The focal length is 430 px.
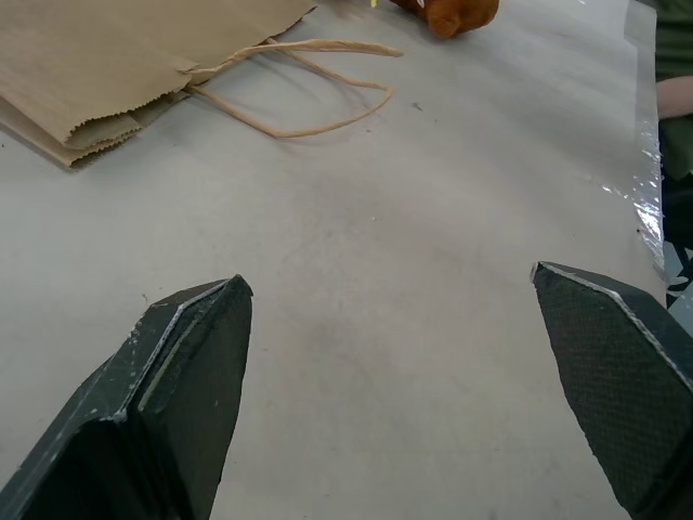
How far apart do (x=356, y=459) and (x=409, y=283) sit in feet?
0.259

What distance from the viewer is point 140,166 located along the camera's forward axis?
18.4 centimetres

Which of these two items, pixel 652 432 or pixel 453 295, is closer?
pixel 652 432

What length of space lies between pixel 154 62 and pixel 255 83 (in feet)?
0.178

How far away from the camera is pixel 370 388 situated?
154 millimetres

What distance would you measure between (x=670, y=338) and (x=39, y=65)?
0.233 m

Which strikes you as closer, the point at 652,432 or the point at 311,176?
the point at 652,432

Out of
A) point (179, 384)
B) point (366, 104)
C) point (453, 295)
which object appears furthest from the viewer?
point (366, 104)

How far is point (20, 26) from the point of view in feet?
0.608

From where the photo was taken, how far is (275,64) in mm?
266

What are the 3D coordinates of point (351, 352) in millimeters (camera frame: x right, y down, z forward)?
(2, 34, 160)

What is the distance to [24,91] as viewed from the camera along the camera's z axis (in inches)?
6.76

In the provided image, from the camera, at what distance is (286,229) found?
0.188m

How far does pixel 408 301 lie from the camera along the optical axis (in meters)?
0.182

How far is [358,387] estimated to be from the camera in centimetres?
15.3

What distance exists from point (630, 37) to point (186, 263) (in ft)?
2.066

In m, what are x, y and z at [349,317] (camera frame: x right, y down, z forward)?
(0.001, 0.022, 0.169)

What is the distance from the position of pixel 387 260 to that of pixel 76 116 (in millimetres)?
144

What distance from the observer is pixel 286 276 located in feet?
0.567

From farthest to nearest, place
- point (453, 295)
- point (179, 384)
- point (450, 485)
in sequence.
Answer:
1. point (453, 295)
2. point (450, 485)
3. point (179, 384)

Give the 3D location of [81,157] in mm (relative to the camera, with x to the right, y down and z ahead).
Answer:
(-108, -43, 174)

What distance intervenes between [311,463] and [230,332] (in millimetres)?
68

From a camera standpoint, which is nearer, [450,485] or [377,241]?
[450,485]
